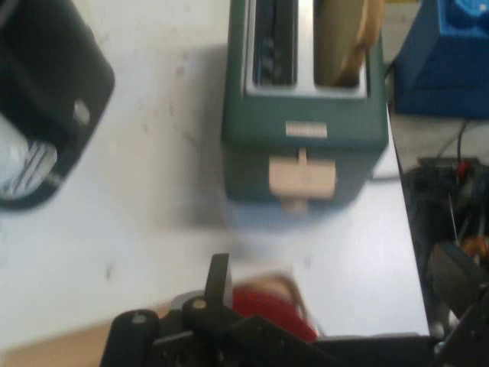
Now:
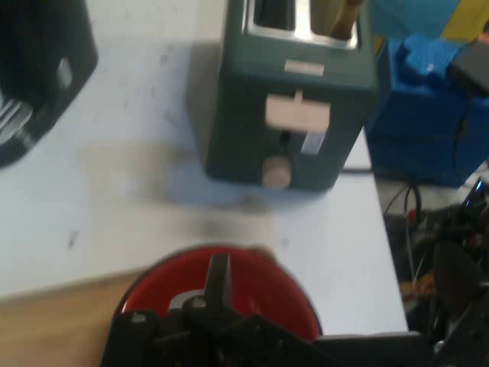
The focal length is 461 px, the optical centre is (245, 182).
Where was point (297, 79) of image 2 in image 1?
[299, 142]
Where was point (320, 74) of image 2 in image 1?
[323, 136]
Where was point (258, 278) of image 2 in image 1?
[276, 321]
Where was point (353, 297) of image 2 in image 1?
[375, 317]
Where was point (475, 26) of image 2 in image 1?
out of view
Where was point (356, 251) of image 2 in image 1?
[379, 268]
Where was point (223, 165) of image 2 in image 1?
[241, 194]
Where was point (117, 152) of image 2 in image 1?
[141, 180]
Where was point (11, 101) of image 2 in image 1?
[35, 143]
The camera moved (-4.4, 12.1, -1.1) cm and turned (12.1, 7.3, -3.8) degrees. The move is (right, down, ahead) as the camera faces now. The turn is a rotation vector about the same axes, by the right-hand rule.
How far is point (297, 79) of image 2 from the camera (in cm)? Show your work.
In image 1: (299, 142)
Lens distortion: small
With the camera's turn undone = (299, 142) rotated by (-12.1, -7.3, 3.8) degrees = (239, 241)
Parallax in y = 241 - 79 = 162 px
Pixels from centre = 241 - 182 = 59 px
Depth = (focal length · move down - pixels from centre · move ahead) / parallax = (461 · 12.1 - 59 · (-1.1)) / 162 = (5578.1 - (-64.9)) / 162 = 5643 / 162 = 34.8 cm
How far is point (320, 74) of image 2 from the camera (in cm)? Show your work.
In image 1: (323, 136)
Lens distortion: small
With the camera's turn undone = (323, 136) rotated by (-12.1, -7.3, 3.8) degrees = (263, 237)
Parallax in y = 237 - 74 = 163 px
Pixels from centre = 237 - 182 = 55 px
Depth = (focal length · move down - pixels from centre · move ahead) / parallax = (461 · 12.1 - 55 · (-1.1)) / 163 = (5578.1 - (-60.5)) / 163 = 5638.6 / 163 = 34.6 cm
